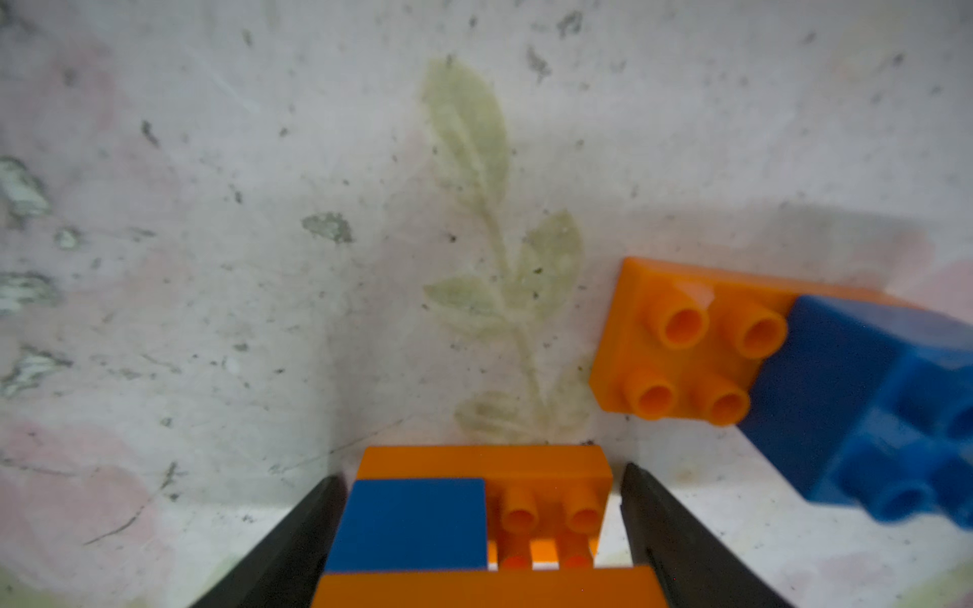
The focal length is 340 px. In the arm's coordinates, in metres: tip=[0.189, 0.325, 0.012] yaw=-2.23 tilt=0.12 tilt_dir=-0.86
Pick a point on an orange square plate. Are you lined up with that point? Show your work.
Orange square plate: pixel (679, 357)
Going straight down, the gripper lands at: (483, 491)
Error right in the picture ≈ 0.041 m
Error up in the picture ≈ 0.045 m
Picture right, in the arm's axes = (cos(yaw), sin(yaw)) = (cos(-2.23), sin(-2.23)) = (-0.612, -0.790)
Picture up, in the arm's axes = (-sin(yaw), cos(yaw)) = (0.790, -0.612)
Move = error right × picture right + error up × picture up = 0.041 × (-0.612, -0.790) + 0.045 × (0.790, -0.612) = (0.010, -0.060) m
Target = tip + move = (0.189, 0.325) + (0.010, -0.060) = (0.199, 0.265) m
Distance to move = √(0.010² + (-0.060)²) = 0.061 m
Lined up (within 0.02 m)? 0.061 ≥ 0.02, so no
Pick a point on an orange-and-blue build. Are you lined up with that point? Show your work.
Orange-and-blue build: pixel (548, 462)
Going straight down, the gripper lands at: (483, 491)
Error right in the picture ≈ 0.016 m
Error up in the picture ≈ 0.014 m
Picture right, in the arm's axes = (cos(yaw), sin(yaw)) = (cos(-2.23), sin(-2.23)) = (-0.612, -0.790)
Picture up, in the arm's axes = (-sin(yaw), cos(yaw)) = (0.790, -0.612)
Move = error right × picture right + error up × picture up = 0.016 × (-0.612, -0.790) + 0.014 × (0.790, -0.612) = (0.001, -0.021) m
Target = tip + move = (0.189, 0.325) + (0.001, -0.021) = (0.190, 0.304) m
Distance to move = √(0.001² + (-0.021)²) = 0.021 m
Lined up (within 0.02 m)? 0.021 ≥ 0.02, so no
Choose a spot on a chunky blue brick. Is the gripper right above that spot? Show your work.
Chunky blue brick: pixel (853, 401)
Going straight down, the gripper lands at: (483, 491)
Error right in the picture ≈ 0.061 m
Error up in the picture ≈ 0.046 m
Picture right, in the arm's axes = (cos(yaw), sin(yaw)) = (cos(-2.23), sin(-2.23)) = (-0.612, -0.790)
Picture up, in the arm's axes = (-sin(yaw), cos(yaw)) = (0.790, -0.612)
Move = error right × picture right + error up × picture up = 0.061 × (-0.612, -0.790) + 0.046 × (0.790, -0.612) = (-0.001, -0.076) m
Target = tip + move = (0.189, 0.325) + (-0.001, -0.076) = (0.188, 0.249) m
Distance to move = √((-0.001)² + (-0.076)²) = 0.076 m
Lined up (within 0.02 m)? 0.076 ≥ 0.02, so no
